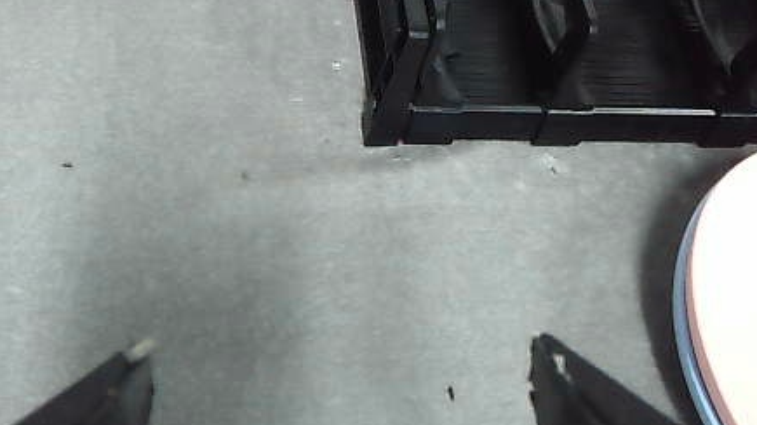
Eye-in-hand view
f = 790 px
Is the gripper pointing at the long black plastic dish rack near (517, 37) tightly enough, meaning within 4 centimetres?
A) No
B) Yes
A) No
How much approach distance remains between the fingertips and the long black plastic dish rack?
A) 8 centimetres
B) 15 centimetres
C) 30 centimetres
D) 57 centimetres
C) 30 centimetres
